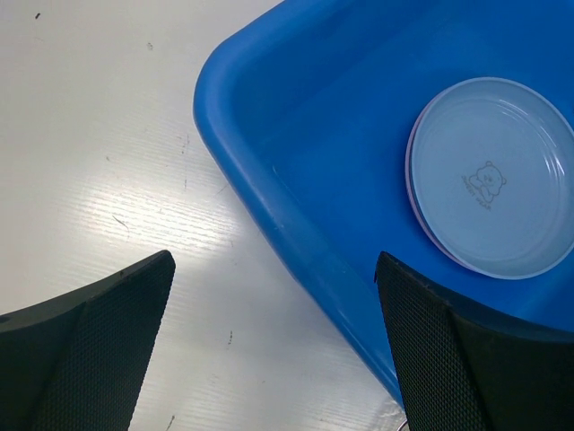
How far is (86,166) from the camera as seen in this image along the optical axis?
12.42 inches

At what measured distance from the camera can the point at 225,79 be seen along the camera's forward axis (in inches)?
7.77

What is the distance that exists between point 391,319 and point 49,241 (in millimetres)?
305

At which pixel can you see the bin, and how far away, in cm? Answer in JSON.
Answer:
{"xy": [269, 206], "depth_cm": 19.3}

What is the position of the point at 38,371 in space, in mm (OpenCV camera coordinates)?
(-49, 30, 68)

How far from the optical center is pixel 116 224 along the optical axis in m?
0.315

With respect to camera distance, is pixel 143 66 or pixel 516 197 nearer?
pixel 143 66

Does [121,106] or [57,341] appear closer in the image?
[57,341]

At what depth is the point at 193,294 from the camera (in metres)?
0.320

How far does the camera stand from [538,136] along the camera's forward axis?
367mm

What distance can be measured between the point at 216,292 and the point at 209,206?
0.259 feet

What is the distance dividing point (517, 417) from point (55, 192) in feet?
1.164

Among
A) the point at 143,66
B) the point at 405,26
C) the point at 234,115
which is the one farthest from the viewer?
the point at 405,26

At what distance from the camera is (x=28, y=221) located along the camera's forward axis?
0.304 metres

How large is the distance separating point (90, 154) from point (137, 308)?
0.257m

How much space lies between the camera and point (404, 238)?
35.0 centimetres

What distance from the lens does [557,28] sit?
1.319 ft

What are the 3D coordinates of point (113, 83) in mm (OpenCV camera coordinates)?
(-162, -126, 325)
